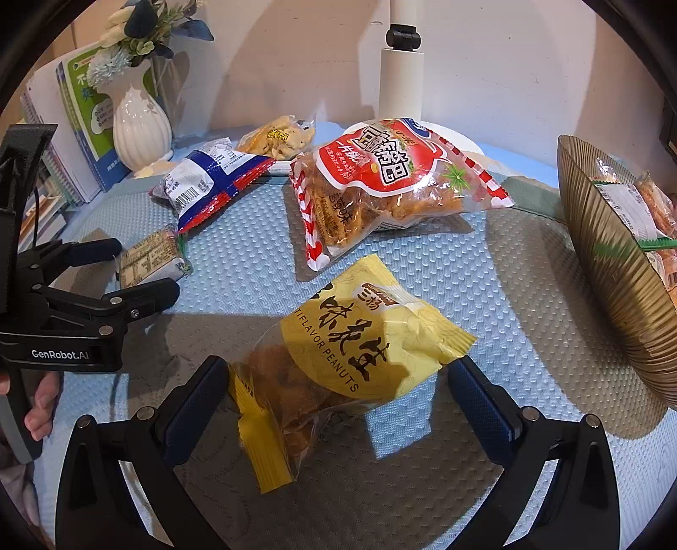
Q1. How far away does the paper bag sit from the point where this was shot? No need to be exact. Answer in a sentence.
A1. I can't find the paper bag in this picture.

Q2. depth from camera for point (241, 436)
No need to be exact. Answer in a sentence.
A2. Seen from the camera, point (241, 436) lies at a depth of 3 inches.

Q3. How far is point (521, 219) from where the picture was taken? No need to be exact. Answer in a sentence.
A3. Point (521, 219) sits 6 inches from the camera.

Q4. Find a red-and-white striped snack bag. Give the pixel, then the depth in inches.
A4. (389, 186), 5 inches

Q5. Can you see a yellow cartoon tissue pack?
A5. Nope.

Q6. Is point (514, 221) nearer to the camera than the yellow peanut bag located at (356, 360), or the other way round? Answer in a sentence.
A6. Comparing how far the yellow peanut bag located at (356, 360) and point (514, 221) are from the camera, the nearer is the yellow peanut bag located at (356, 360).

